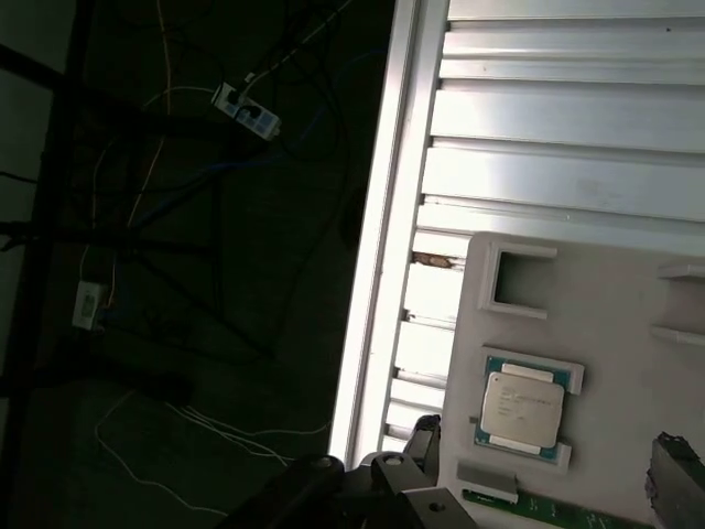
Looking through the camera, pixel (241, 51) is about 1181mm away.
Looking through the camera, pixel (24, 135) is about 1175mm away.
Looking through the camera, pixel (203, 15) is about 1229mm away.
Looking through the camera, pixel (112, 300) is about 1284mm away.
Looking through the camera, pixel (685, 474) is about 105mm away.
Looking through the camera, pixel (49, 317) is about 1357mm away.
